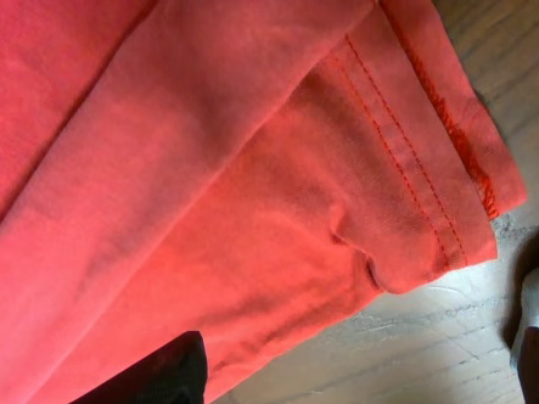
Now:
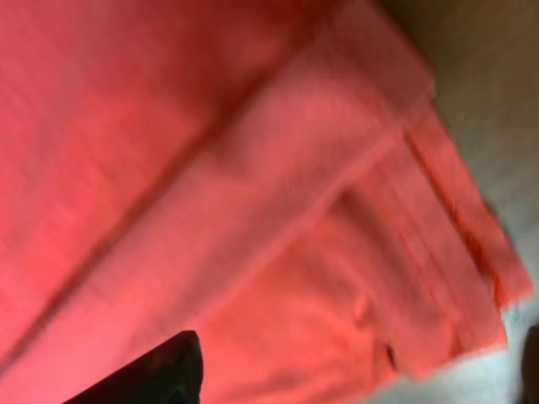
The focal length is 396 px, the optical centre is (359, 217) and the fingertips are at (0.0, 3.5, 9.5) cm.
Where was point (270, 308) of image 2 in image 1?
[235, 220]
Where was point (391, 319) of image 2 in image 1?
[370, 229]
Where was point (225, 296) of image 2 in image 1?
[185, 208]
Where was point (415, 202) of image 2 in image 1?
[394, 88]
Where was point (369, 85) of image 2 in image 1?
out of view
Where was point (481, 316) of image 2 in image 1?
[469, 224]
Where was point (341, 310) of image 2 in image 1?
[314, 221]
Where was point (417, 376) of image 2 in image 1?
[400, 292]
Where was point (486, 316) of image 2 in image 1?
[474, 224]
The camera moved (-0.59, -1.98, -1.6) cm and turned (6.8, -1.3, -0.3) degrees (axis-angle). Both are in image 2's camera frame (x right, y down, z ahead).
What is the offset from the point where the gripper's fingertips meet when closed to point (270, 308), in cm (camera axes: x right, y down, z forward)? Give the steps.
Match in image 1: (235, 220)
Lens distortion: small
Corrected for the turn = (235, 220) rotated by (-6.8, 1.3, 0.3) degrees = (244, 266)
Disparity in y = 266 − 308 = -42 px
Pixels from centre = 266 − 217 = 49 px
Depth = (focal length × move down − pixels from centre × move ahead) ÷ disparity = (396 × (-1.98) − 49 × (-1.6)) ÷ (-42) = (-784.08 − (-78.4)) ÷ (-42) = -705.68 ÷ (-42) = 16.8 cm
Right of the camera = (x − centre x) × depth ÷ focal length = (270 − 359) × 16.8 ÷ 396 = -3.8 cm
Down from the camera = (y − centre y) × depth ÷ focal length = (308 − 217) × 16.8 ÷ 396 = 3.9 cm
From the fingertips = (right, down, depth) − fingertips = (-3.8, 3.9, 16.8) − (0.0, 3.5, 9.5) = (-3.8, 0.4, 7.3) cm
Between the fingers? no
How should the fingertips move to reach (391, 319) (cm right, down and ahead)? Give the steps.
Match in image 1: (370, 229)
Lens distortion: small
Corrected for the turn = (370, 229) rotated by (-6.8, 1.3, 0.3) degrees = (379, 277)
Disparity in y = 277 − 319 = -42 px
Pixels from centre = 277 − 217 = 60 px
Depth = (focal length × move down − pixels from centre × move ahead) ÷ disparity = (396 × (-1.98) − 60 × (-1.6)) ÷ (-42) = (-784.08 − (-96)) ÷ (-42) = -688.08 ÷ (-42) = 16.4 cm
Right of the camera = (x − centre x) × depth ÷ focal length = (391 − 359) × 16.4 ÷ 396 = 1.3 cm
Down from the camera = (y − centre y) × depth ÷ focal length = (319 − 217) × 16.4 ÷ 396 = 4.2 cm
From the fingertips = (right, down, depth) − fingertips = (1.3, 4.2, 16.4) − (0.0, 3.5, 9.5) = (1.3, 0.7, 6.9) cm
Between the fingers? no
